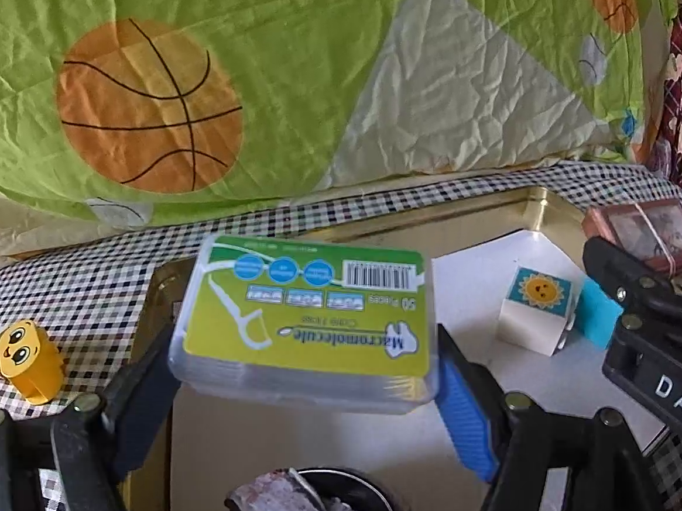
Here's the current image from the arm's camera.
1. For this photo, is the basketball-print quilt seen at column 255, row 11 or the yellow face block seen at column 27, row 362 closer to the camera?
yellow face block
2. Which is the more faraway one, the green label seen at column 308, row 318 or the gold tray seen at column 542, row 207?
gold tray
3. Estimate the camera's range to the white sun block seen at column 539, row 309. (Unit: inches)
6.0
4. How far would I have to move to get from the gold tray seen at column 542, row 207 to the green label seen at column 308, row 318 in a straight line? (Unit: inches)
9.2
